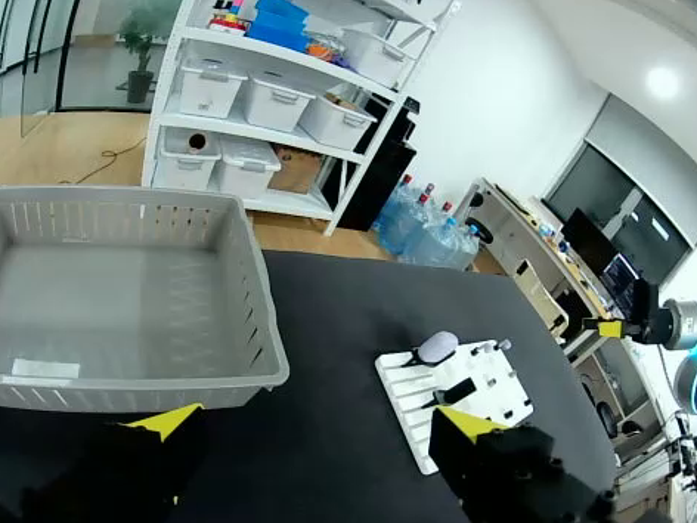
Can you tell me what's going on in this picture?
A robot's gripper reaches over a dark table holding an empty basket and a white rack with a few objects on it, in a bright room with storage shelves, large water bottles and a desk in the background.
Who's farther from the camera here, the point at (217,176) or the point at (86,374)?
The point at (217,176).
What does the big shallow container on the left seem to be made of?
Grey plastic
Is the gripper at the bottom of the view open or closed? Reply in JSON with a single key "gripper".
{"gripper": "open"}
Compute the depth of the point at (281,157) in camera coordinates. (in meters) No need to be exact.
About 1.7 m.
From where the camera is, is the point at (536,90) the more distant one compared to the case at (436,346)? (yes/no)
Yes.
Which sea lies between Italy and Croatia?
The Adriatic Sea
